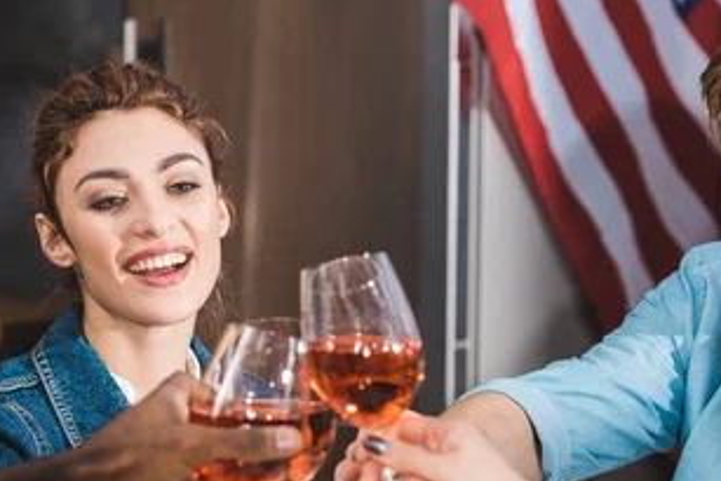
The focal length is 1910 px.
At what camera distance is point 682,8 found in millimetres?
3233

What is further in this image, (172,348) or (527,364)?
(527,364)

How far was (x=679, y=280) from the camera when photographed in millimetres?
2575

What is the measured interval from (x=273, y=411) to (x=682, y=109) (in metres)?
1.85

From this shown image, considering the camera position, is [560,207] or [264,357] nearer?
[264,357]

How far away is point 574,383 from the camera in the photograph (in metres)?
2.43

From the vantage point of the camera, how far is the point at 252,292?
3.28 m

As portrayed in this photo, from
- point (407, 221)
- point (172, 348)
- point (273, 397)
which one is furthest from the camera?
point (407, 221)

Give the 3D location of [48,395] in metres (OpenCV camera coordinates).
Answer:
(-0.34, 0.17, 2.06)

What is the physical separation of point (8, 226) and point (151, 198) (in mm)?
1813

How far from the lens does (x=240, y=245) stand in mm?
3298

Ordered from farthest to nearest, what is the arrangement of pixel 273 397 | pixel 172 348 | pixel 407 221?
pixel 407 221
pixel 172 348
pixel 273 397

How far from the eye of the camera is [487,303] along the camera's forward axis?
315 cm

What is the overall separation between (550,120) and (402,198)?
273mm

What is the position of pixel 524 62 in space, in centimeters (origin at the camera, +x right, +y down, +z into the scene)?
(26, -29, 309)

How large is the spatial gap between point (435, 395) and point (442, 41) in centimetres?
57

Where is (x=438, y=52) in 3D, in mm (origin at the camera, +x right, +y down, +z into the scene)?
(124, -300, 3076)

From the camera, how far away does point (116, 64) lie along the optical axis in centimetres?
222

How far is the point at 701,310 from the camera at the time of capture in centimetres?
254

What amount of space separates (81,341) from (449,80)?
3.75 feet

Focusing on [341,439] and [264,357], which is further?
[341,439]

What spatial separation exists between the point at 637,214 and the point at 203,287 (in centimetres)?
127

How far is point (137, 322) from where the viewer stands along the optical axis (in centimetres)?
210
